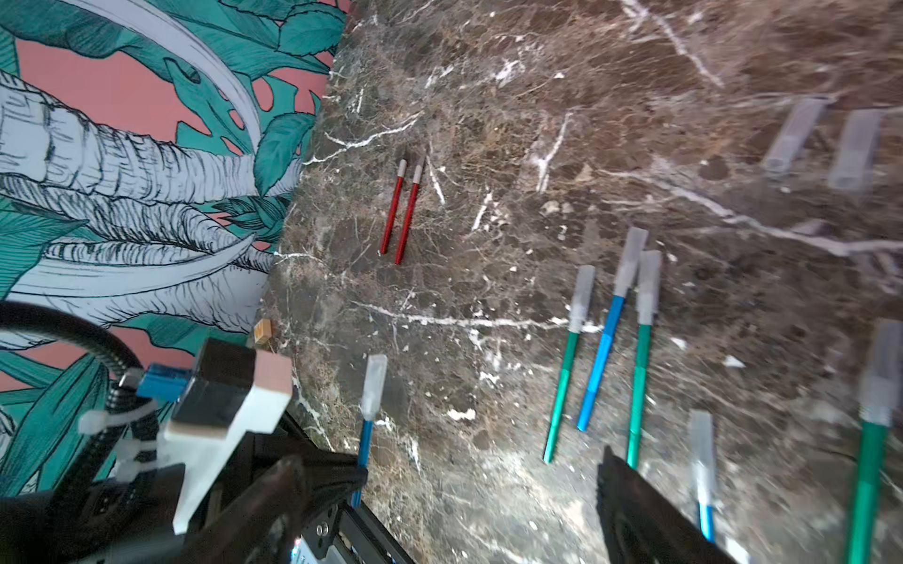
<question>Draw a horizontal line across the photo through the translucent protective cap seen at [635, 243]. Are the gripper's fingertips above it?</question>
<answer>no</answer>
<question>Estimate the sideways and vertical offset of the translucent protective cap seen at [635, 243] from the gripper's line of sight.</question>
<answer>right: 13.4 centimeters, up: 1.4 centimeters</answer>
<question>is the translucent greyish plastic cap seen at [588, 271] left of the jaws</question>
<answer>no</answer>
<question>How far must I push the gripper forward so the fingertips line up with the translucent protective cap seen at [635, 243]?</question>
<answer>~15.6 centimeters</answer>
